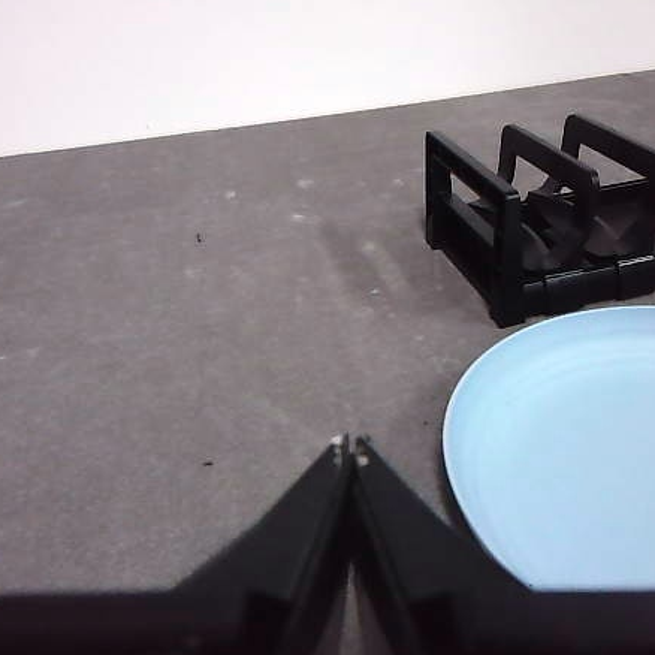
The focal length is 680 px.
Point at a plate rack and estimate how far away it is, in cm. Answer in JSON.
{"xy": [622, 211], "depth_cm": 46.5}
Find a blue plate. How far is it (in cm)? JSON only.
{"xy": [645, 465], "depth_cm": 28.2}
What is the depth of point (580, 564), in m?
0.246
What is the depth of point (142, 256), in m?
0.490
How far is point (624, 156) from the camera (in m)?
0.394
